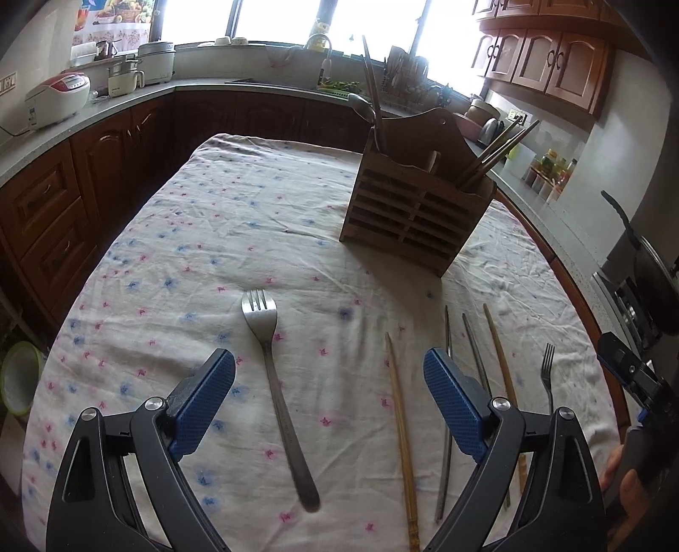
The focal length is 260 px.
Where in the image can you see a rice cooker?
(55, 102)

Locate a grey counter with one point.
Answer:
(127, 98)

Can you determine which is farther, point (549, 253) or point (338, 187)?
point (549, 253)

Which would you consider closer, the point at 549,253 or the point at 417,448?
the point at 417,448

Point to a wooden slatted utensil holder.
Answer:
(418,212)

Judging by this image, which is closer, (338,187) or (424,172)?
(424,172)

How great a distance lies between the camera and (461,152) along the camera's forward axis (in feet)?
0.847

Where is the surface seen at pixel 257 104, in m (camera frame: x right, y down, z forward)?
(-0.335, -0.843, 1.032)

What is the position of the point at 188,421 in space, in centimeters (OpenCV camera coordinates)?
(-4.4, 4.6, 6.6)

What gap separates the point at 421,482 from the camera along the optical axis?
142 millimetres

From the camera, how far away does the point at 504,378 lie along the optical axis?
22.1 cm

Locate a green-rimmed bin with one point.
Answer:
(19,378)

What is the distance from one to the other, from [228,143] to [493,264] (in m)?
0.546

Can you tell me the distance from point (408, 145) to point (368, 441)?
30.1 centimetres

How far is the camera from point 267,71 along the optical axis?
1.281 meters

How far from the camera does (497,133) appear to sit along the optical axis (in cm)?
106.2

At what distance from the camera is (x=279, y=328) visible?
0.697 feet

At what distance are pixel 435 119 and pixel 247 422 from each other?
34.8 cm

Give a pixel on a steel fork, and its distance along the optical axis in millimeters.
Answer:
(276, 382), 179 millimeters

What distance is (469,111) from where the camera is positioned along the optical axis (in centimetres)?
123.9

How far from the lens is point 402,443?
16.2 centimetres

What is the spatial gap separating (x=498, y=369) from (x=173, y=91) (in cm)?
159.3
